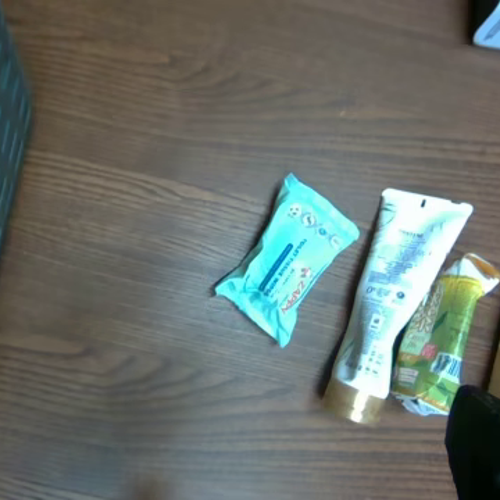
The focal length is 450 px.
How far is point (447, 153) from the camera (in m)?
0.446
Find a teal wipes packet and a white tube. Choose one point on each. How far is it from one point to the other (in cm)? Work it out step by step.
Teal wipes packet: at (310, 234), depth ≈ 39.3 cm
White tube: at (421, 221), depth ≈ 40.4 cm
Gap across the image ≈ 10.4 cm
Depth gap = 40.4 - 39.3 = 1.1 cm
Total distance = sqrt(gap across the image^2 + depth gap^2) = sqrt(10.4^2 + 1.1^2) = 10.5 cm
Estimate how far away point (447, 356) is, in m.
0.359
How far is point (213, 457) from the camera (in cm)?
39.3
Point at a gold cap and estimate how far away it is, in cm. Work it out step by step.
Position in the image: (350, 403)
Edges: (325, 392), (378, 415)
Span in the image = sqrt((378 - 325)^2 + (415 - 392)^2) = 58 px
Real span ≈ 4.5 cm
Distance from the camera = focal length * real span / span in the image = 450 * 4.5 / 58 = 34.9 cm
